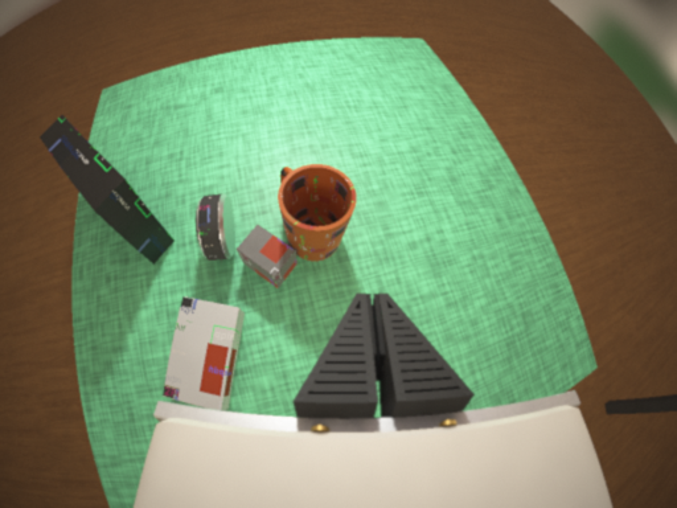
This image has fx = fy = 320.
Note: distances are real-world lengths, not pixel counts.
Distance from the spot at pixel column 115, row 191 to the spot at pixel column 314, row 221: 26.5 centimeters
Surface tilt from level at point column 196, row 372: 0 deg
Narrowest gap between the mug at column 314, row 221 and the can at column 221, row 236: 6.9 centimeters
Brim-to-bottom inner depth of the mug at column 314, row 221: 10.2 centimeters
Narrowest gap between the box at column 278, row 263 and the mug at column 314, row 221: 0.7 centimeters
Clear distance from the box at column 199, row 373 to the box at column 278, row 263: 5.3 centimeters
